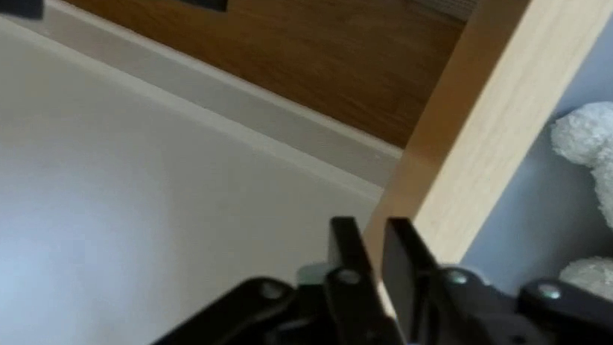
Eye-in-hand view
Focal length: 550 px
**Question:** Check whether the distance from the camera to point column 268, row 215 is below 30 cm.
**Answer:** No

**Question:** Less than 40 cm from the camera: is that where point column 393, row 101 is?
**Answer:** No

**Question:** What's the straight distance from point column 393, row 101 over to the open drawer near column 521, row 93?
**Answer:** My estimate is 68.7 cm.

**Question:** What's the depth to the open drawer near column 521, row 93?
**Answer:** It's 17.3 cm away.

**Question:** Guess how far point column 330, row 167 is from the lens.
**Answer:** Estimated at 75.0 cm.

**Question:** Need depth of point column 356, row 10 from the camera.
**Answer:** 81.7 cm from the camera.

**Question:** How far back from the lens is point column 542, row 42?
**Answer:** Estimated at 16.6 cm.

**Question:** Are the camera and point column 115, row 173 separated by more than 90 cm?
**Answer:** No

